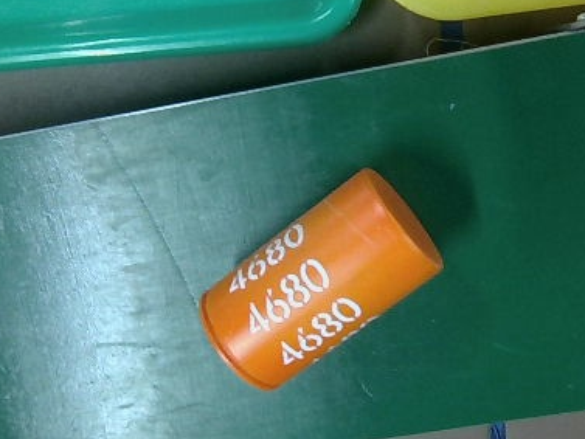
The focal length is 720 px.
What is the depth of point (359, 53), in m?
0.332
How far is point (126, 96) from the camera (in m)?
0.340
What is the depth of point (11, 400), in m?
0.304
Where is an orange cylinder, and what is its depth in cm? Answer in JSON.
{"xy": [357, 252], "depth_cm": 24.3}
